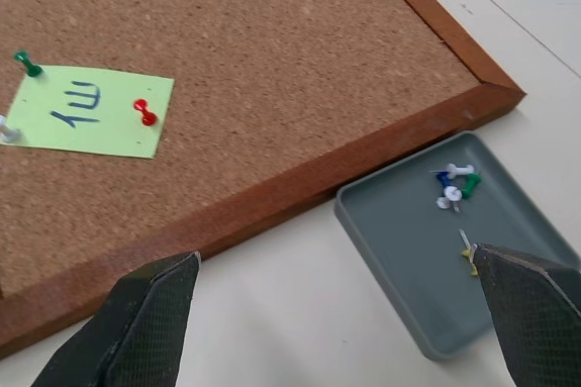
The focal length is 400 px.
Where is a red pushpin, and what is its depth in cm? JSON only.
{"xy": [150, 118], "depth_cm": 19.5}
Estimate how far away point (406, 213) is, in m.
0.202
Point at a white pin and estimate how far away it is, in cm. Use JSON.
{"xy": [11, 135], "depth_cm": 18.7}
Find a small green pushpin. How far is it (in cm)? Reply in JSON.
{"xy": [33, 70], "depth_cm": 20.2}
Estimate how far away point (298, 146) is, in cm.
20.0
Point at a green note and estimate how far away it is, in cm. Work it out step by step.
Pixel: (67, 108)
Endpoints: (13, 103), (164, 117)
Size in pixels = sqrt((164 - 13)^2 + (117 - 103)^2) = 152 px
True size: about 7.5 cm
Distance from the camera = focal length * true size / size in pixels = 400 * 7.5 / 152 = 19.7 cm
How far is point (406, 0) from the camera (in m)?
0.251
